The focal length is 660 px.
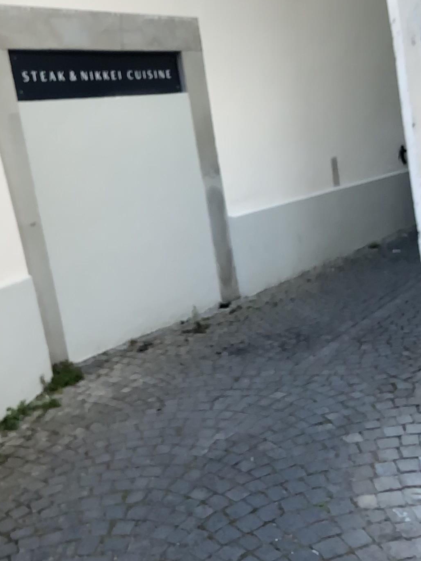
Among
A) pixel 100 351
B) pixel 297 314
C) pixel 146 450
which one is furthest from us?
pixel 297 314

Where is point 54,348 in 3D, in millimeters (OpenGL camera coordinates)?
(-913, -398, -3881)

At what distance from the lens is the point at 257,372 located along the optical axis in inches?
139

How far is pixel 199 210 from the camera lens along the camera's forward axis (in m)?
4.89

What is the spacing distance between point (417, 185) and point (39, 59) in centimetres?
263

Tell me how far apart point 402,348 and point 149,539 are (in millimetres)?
1932

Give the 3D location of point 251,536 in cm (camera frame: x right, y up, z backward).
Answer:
(13, -79, -211)

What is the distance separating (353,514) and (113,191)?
2.71 metres

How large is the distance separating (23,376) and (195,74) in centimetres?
258

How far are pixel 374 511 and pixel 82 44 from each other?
3.18 meters

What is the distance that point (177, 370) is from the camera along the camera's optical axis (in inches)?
147

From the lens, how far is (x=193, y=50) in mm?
4801

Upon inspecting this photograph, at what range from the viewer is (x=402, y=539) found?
6.64ft

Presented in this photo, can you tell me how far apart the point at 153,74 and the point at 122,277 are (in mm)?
1456

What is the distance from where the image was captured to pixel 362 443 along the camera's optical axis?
2575 mm

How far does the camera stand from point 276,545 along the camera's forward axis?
2.05 m

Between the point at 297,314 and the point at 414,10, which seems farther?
the point at 297,314

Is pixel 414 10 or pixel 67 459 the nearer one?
pixel 414 10

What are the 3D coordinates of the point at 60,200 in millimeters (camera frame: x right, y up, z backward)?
(-897, 476, -3926)

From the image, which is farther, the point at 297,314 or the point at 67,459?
the point at 297,314

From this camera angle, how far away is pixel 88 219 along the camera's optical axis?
410 cm

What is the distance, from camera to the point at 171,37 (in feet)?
15.2

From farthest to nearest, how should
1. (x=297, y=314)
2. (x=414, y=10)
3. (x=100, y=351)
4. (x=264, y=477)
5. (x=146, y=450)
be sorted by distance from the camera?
(x=297, y=314), (x=100, y=351), (x=146, y=450), (x=264, y=477), (x=414, y=10)
